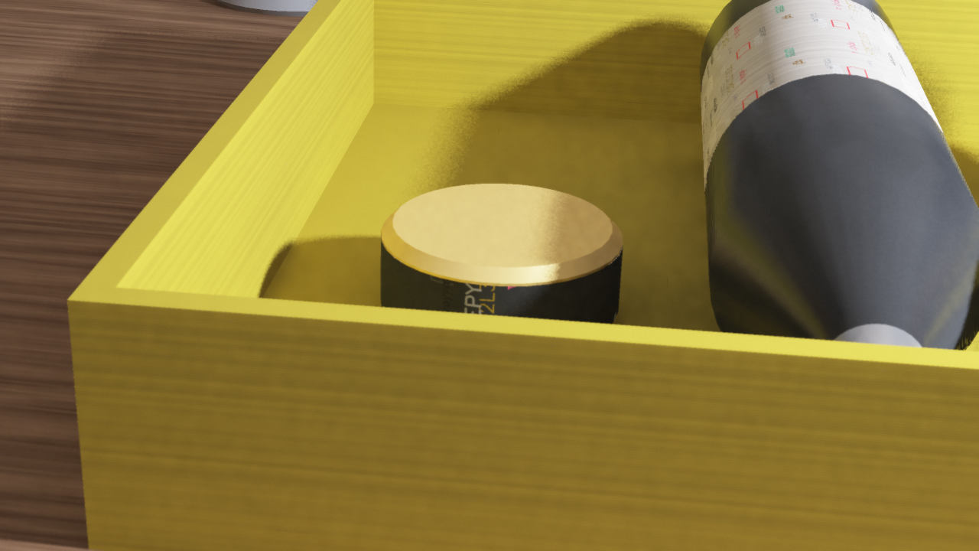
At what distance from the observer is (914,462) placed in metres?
0.393

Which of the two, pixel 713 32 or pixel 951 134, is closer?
pixel 713 32

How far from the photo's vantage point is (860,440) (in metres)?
0.392

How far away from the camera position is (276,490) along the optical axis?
1.366ft

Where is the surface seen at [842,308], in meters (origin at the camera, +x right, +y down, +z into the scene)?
(0.099, 0.009, 0.443)

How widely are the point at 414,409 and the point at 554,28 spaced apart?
0.391 metres

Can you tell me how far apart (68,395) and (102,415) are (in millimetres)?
102

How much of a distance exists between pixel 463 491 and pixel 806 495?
88 mm

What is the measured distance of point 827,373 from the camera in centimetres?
38.5

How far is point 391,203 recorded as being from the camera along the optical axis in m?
0.662

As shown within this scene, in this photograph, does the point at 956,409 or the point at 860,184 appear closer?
the point at 956,409

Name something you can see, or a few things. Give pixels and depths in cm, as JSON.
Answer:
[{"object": "bottle", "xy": [831, 183], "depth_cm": 47.1}]

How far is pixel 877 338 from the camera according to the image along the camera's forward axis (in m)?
0.424

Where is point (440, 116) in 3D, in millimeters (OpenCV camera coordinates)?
(-24, -77, 767)

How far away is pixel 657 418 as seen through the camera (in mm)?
395

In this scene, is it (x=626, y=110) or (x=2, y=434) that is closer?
(x=2, y=434)

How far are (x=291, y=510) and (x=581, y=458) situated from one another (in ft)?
0.260

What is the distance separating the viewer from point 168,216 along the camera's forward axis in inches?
17.80
